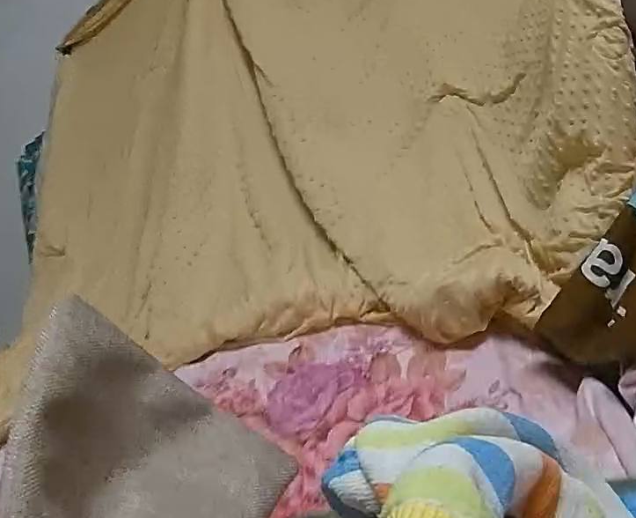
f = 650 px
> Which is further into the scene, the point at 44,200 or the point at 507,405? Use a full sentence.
From the camera's viewpoint, the farther of the point at 44,200 and the point at 507,405 is the point at 44,200.
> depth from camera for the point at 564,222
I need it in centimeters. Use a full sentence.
The point at 564,222 appears at a camera distance of 81.6 cm.
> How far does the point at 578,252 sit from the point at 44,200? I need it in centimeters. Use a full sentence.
The real-world distance between the point at 44,200 and the point at 578,252 is approximately 107.9 cm.
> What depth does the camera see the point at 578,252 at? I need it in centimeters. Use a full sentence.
The distance from the camera to the point at 578,252 is 79.5 cm.
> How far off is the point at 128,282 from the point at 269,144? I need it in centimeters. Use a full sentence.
distance from the point at 269,144 to the point at 128,282 is roughly 34.8 cm
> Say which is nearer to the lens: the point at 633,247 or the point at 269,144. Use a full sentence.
Of the point at 633,247 and the point at 269,144, the one in front from the camera's view is the point at 633,247.
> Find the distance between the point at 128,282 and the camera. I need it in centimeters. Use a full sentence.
The camera is separated from the point at 128,282 by 112.3 cm.
